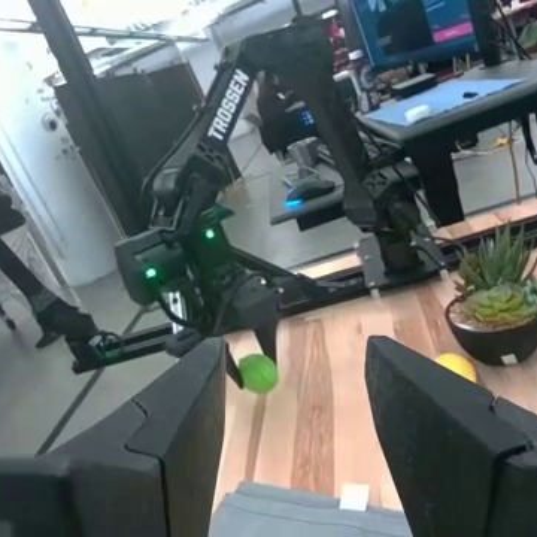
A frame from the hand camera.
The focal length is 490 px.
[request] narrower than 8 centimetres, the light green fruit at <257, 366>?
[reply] Yes.
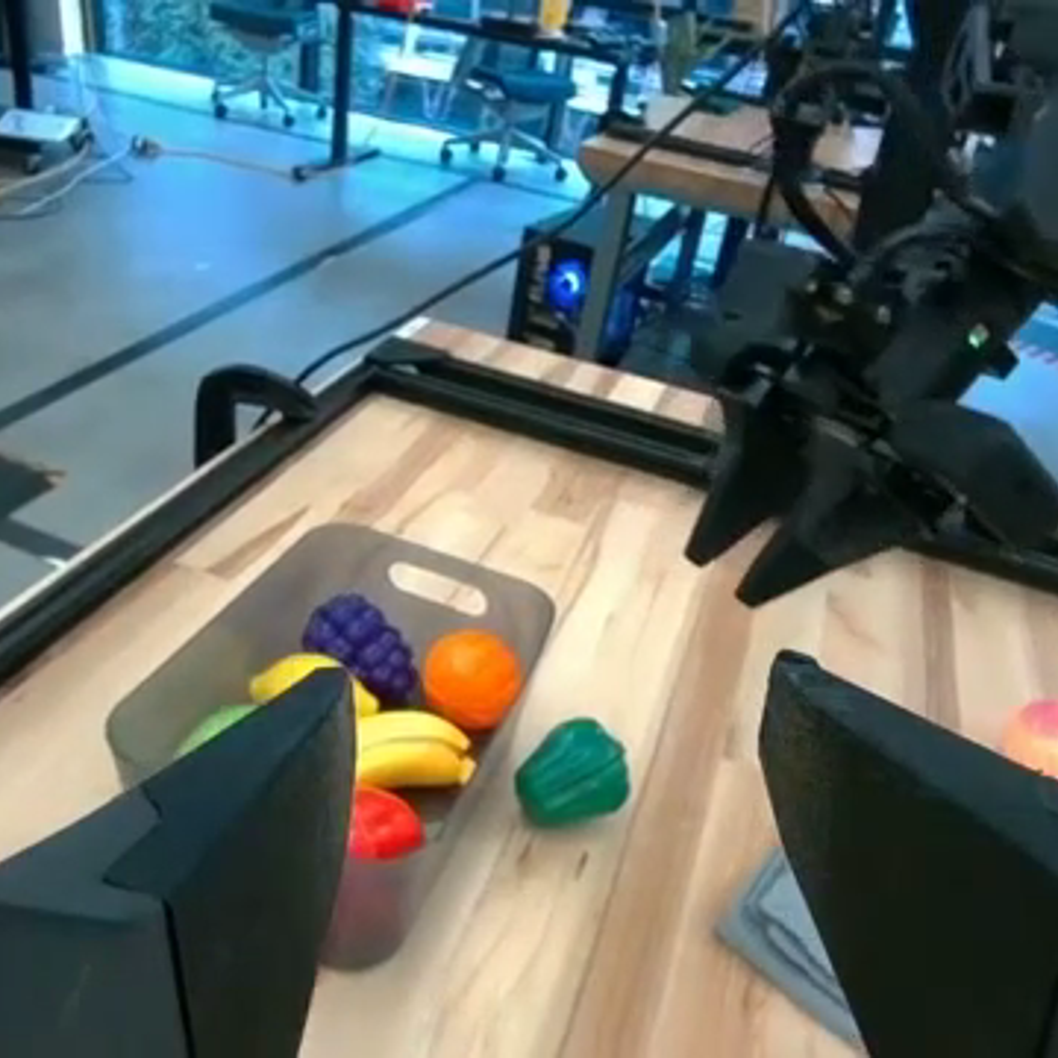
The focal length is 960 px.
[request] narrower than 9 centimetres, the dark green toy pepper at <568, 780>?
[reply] Yes.
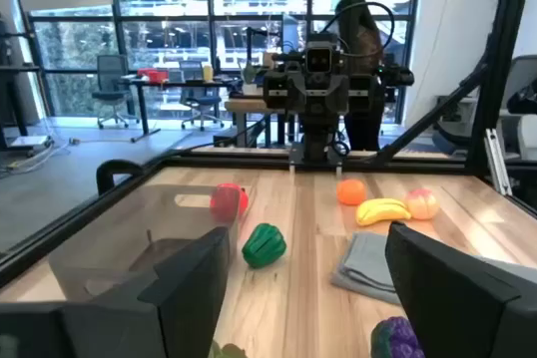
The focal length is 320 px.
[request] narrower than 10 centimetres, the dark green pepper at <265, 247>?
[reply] Yes.
